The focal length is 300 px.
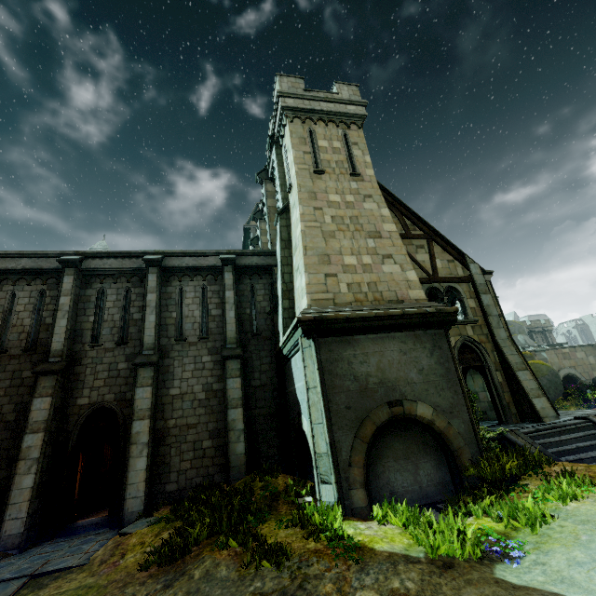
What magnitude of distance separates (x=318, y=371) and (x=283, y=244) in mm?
6022

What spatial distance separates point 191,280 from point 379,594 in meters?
12.3

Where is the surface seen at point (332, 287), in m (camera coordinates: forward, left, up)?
(9.83, -1.15, 0.35)

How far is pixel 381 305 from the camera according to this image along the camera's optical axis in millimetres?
9648

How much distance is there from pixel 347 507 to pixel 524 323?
199 ft

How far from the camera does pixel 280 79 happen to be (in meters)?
13.4

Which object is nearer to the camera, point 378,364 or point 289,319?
point 378,364

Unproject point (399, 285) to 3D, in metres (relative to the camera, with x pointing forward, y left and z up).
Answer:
(10.39, -3.56, 0.44)

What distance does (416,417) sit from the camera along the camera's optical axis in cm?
829

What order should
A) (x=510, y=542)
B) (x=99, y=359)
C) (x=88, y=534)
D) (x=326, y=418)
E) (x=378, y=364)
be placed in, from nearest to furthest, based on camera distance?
(x=510, y=542) < (x=326, y=418) < (x=378, y=364) < (x=88, y=534) < (x=99, y=359)

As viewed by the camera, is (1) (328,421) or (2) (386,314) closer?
(1) (328,421)

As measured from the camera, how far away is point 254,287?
14312mm

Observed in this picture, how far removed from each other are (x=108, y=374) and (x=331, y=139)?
13.4 meters

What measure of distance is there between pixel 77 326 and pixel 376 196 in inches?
524

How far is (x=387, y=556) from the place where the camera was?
4.93m

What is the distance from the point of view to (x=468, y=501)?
695 cm

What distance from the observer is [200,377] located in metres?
12.2

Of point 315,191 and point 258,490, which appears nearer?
point 258,490

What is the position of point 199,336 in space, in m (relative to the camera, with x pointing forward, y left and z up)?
(12.84, 4.23, -1.67)

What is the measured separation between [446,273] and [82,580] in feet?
52.3

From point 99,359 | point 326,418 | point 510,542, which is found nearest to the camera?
point 510,542

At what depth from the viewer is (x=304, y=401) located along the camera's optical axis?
9375 millimetres

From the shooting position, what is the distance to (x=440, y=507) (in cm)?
736
